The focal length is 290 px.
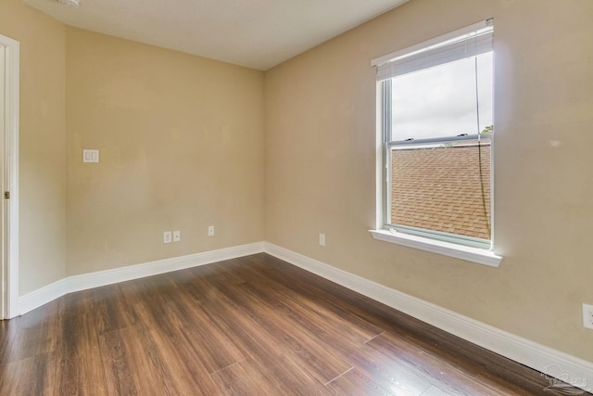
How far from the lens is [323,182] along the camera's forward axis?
313 centimetres

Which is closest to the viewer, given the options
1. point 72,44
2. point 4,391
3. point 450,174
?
point 4,391

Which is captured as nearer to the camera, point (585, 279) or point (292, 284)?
point (585, 279)

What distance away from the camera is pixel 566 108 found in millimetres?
1567

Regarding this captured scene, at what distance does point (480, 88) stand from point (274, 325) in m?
2.21

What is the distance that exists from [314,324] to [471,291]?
1.12 m

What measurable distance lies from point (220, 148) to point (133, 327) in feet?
7.18

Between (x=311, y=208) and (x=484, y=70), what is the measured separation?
2000mm

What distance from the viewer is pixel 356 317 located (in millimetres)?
2289

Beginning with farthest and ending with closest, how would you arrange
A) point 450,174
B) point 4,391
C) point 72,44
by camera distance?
point 72,44, point 450,174, point 4,391

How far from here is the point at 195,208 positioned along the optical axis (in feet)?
11.5

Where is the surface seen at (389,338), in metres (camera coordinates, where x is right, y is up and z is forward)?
(0.64, -0.97, 2.01)

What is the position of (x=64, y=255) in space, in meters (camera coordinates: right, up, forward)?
(-2.18, -0.54, 2.73)

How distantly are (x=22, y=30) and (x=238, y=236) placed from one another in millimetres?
2810

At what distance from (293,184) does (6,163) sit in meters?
2.58

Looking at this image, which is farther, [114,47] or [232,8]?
[114,47]

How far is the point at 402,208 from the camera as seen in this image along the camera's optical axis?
2.50m

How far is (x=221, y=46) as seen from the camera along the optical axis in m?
3.14

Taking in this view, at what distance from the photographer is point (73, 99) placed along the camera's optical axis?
2.71 meters

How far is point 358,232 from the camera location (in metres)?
2.77

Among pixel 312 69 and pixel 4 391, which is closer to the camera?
pixel 4 391

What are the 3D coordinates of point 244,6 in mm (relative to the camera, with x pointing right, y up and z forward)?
(-422, 1540, 2342)

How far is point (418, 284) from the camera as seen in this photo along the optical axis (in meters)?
2.27
